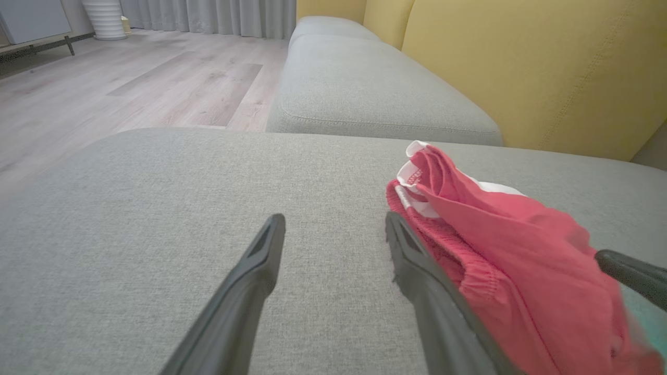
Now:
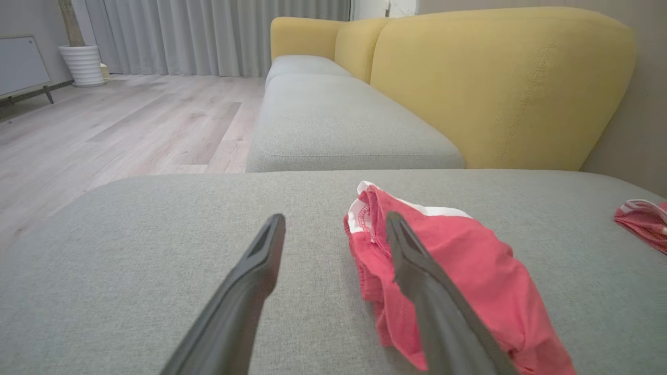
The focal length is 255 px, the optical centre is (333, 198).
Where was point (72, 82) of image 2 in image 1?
[93, 34]
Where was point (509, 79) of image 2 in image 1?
[570, 49]
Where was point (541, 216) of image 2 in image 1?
[602, 206]
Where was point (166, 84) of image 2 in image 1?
[187, 41]
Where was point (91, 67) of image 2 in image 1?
[112, 20]
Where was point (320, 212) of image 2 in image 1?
[351, 179]
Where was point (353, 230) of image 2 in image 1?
[402, 197]
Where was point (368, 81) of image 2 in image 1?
[399, 47]
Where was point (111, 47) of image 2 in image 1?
[133, 0]
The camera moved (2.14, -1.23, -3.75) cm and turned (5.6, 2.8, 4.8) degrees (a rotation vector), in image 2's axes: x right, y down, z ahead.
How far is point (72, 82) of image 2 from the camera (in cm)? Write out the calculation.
In image 1: (93, 34)
Lens distortion: too large to triangulate
Depth by eye ≈ 246.3 cm
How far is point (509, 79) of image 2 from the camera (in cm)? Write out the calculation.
In image 1: (570, 49)
Lens distortion: too large to triangulate
Depth by eye ≈ 57.7 cm
